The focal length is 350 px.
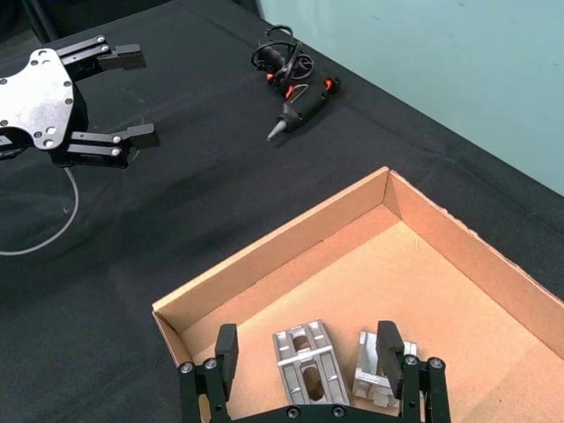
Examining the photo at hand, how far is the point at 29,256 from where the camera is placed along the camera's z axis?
0.30 metres

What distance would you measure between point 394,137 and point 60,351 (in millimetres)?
342

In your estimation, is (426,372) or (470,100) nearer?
(426,372)

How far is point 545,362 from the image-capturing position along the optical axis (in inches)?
8.42

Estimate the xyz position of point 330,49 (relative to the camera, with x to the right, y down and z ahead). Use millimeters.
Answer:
(127, -423, 898)

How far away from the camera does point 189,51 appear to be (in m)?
0.51

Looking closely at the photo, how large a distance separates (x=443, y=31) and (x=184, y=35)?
43.9 cm

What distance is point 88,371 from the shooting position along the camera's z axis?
0.774 feet

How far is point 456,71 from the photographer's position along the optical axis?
616 mm

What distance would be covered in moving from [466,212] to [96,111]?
1.409 feet

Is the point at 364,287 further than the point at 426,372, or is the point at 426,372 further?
the point at 364,287

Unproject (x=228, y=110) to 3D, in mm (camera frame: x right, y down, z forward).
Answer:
(-62, -120, 407)

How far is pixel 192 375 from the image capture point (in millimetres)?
129

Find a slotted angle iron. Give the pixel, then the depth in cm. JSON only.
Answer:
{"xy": [306, 369], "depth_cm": 20.5}

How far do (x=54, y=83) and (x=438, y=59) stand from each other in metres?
0.63

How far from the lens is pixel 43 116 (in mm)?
235

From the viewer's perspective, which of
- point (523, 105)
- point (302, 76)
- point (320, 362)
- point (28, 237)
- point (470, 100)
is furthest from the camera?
point (470, 100)

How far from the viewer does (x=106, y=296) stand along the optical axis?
271 millimetres
